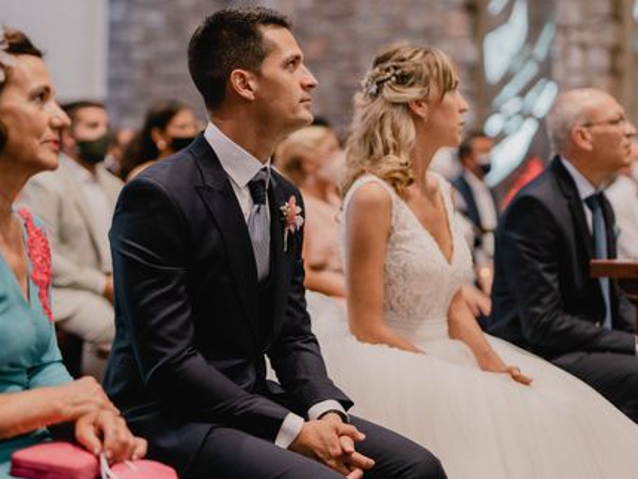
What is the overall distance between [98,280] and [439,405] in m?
2.41

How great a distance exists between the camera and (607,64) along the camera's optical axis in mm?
10451

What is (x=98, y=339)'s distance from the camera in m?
5.48

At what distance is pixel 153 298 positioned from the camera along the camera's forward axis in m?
2.77

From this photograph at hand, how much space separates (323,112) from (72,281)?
630 centimetres

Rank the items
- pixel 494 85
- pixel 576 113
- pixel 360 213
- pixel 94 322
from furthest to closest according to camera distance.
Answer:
pixel 494 85
pixel 94 322
pixel 576 113
pixel 360 213

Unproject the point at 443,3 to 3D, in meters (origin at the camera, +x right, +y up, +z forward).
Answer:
(1.00, 1.89, 10.94)

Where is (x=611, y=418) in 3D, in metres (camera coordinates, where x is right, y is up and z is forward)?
(0.80, -0.49, 3.73)

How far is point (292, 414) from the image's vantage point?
2.84 metres

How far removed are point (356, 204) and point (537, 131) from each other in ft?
23.9

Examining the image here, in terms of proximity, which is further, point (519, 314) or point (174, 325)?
point (519, 314)

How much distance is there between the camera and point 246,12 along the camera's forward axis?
3.05 metres

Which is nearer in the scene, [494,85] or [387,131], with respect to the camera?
[387,131]

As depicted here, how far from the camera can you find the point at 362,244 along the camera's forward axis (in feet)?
12.3

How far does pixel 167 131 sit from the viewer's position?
6364 millimetres

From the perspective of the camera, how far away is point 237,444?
108 inches

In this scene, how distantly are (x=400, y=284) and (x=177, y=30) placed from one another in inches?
347

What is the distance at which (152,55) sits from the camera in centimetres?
1243

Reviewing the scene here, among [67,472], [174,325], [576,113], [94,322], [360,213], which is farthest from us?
[94,322]

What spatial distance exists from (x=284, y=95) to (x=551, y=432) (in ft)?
3.88

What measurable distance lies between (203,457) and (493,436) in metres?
1.00

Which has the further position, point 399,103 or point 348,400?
point 399,103

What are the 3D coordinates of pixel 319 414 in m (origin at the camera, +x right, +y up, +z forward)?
(0.00, -0.37, 2.92)
